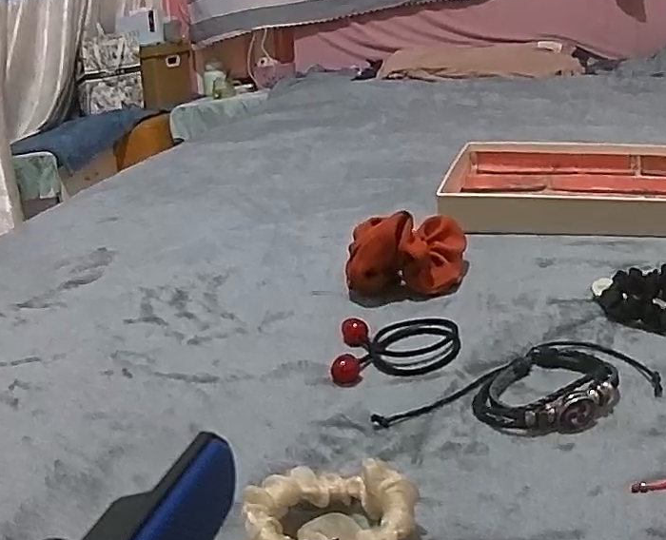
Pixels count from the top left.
Compared with the point at (x=619, y=506), is the point at (x=287, y=30) farther from the camera? Return a boolean. True
is the point at (x=451, y=188) further away than 370 mm from cam
Return a boolean. True
Distance of the point at (x=242, y=198) from the lens? (in mm) Roughly is fine. Tell me briefly. It's about 695 mm away.
